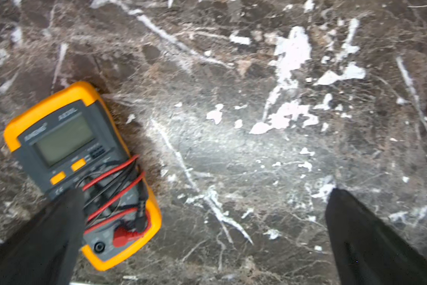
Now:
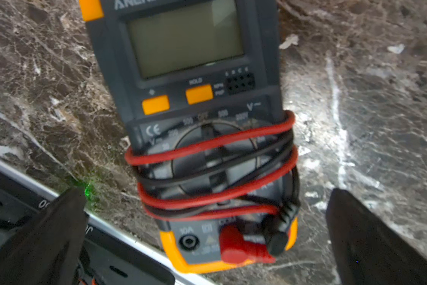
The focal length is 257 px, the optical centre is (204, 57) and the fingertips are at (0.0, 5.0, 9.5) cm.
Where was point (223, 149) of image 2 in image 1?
[99, 186]
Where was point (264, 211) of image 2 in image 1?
[134, 211]
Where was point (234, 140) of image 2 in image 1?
[102, 178]
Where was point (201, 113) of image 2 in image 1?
[82, 173]
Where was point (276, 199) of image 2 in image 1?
[138, 202]
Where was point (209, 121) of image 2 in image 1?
[87, 175]
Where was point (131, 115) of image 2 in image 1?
[46, 188]
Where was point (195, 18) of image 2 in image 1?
[66, 130]
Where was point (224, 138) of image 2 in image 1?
[96, 179]
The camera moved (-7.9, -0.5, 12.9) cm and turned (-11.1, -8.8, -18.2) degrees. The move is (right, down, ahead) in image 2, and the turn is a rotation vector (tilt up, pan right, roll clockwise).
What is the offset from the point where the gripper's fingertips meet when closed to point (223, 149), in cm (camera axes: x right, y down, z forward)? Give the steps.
Match in image 1: (99, 186)
Lens distortion: small
With the camera's turn undone = (99, 186) rotated by (11.1, 8.8, 18.2) degrees = (124, 96)
Shift in x = 124 − 223 = -99 px
Pixels from centre = 124 − 204 = -80 px
Depth = (focal length × move right − pixels from centre × move ahead) / shift = (257 × (-7.9) − (-80) × 12.9) / (-99) = (-2030.3 − (-1032)) / (-99) = -998.3 / (-99) = 10.1 cm
Right of the camera ≈ 0.7 cm
Down from the camera ≈ 3.4 cm
From the fingertips = (right, down, depth) − fingertips = (0.7, 3.4, 10.1) − (0.0, 5.0, 9.5) = (0.7, -1.6, 0.6) cm
Would the fingertips close on that exact spot? maybe
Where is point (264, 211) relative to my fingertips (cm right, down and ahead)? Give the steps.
Match in image 1: (134, 211)
Lens distortion: small
With the camera's turn undone = (134, 211) rotated by (11.1, 8.8, 18.2) degrees = (147, 127)
Shift in x = 147 − 264 = -117 px
Pixels from centre = 147 − 204 = -57 px
Depth = (focal length × move right − pixels from centre × move ahead) / shift = (257 × (-7.9) − (-57) × 12.9) / (-117) = (-2030.3 − (-735.3)) / (-117) = -1295 / (-117) = 11.1 cm
Right of the camera ≈ 2.6 cm
Down from the camera ≈ 6.2 cm
From the fingertips = (right, down, depth) − fingertips = (2.6, 6.2, 11.1) − (0.0, 5.0, 9.5) = (2.6, 1.2, 1.6) cm
Would the fingertips close on that exact spot? maybe
